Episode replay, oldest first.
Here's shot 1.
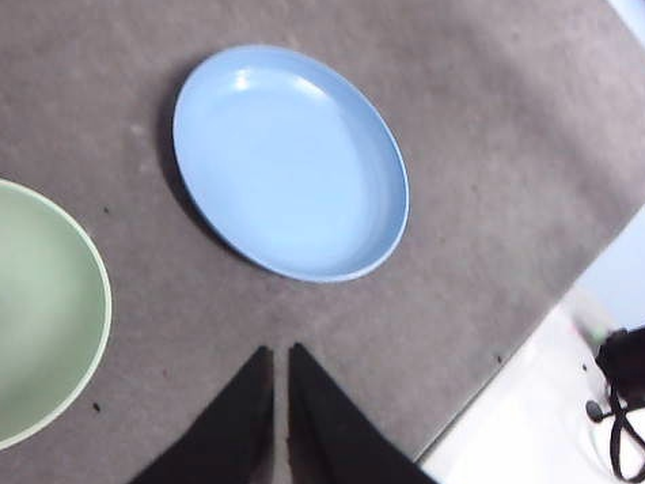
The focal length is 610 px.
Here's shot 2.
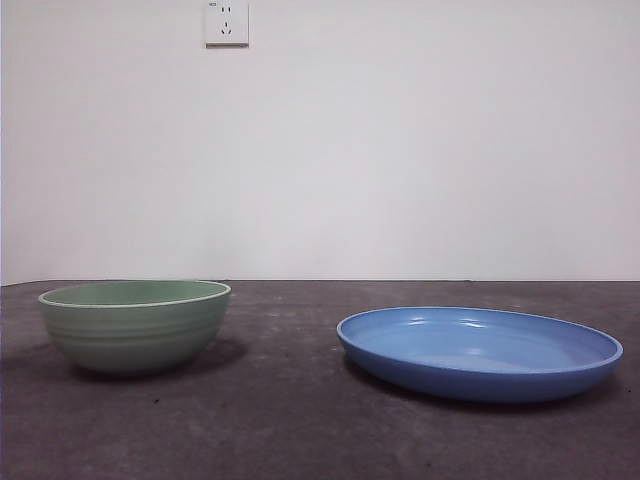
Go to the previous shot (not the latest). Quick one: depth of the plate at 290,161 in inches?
19.1in
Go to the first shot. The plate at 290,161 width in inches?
7.9in
